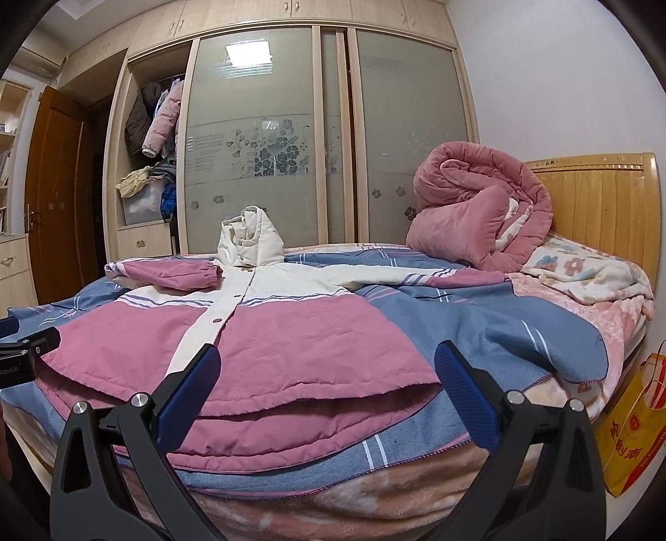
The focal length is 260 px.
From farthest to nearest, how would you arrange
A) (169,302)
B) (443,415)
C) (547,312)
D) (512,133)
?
(512,133) → (169,302) → (547,312) → (443,415)

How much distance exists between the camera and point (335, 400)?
0.228 m

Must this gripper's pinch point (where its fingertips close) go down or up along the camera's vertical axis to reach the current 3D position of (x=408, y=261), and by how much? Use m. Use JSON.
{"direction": "up", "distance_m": 0.072}

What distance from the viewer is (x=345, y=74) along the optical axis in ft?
4.055

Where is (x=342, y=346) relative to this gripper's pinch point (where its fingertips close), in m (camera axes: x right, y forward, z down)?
(0.014, 0.159, 0.051)

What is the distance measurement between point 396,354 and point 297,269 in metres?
0.467

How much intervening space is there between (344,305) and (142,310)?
377mm

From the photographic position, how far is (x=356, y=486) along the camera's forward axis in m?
0.171

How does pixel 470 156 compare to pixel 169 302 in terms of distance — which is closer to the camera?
pixel 169 302

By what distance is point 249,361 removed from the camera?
0.858ft

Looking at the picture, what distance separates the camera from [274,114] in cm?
121.2

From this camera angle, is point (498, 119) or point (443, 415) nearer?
point (443, 415)

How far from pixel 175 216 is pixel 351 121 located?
117.8 cm

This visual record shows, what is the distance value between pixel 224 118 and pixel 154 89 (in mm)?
837

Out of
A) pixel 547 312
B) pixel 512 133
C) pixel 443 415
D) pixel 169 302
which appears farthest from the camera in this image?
pixel 512 133

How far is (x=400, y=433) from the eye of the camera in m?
0.209

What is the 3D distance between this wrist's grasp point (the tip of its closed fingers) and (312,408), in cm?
13.1

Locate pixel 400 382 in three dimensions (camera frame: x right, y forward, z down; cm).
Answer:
(7.2, 23.7, 11.4)

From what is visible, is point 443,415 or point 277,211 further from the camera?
point 277,211

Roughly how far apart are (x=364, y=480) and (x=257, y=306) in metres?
0.326

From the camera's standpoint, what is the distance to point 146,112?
3.868 feet

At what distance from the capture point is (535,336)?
25.9cm

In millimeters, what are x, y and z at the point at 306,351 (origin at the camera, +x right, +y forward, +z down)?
(-27, 278, 91)

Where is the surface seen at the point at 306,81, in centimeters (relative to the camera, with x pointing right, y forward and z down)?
(-13.3, 119.2, -110.6)

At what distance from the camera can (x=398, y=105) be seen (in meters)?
1.300

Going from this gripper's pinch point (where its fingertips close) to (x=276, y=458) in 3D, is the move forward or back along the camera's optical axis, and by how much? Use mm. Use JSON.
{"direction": "forward", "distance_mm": 49}

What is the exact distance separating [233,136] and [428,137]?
1167mm
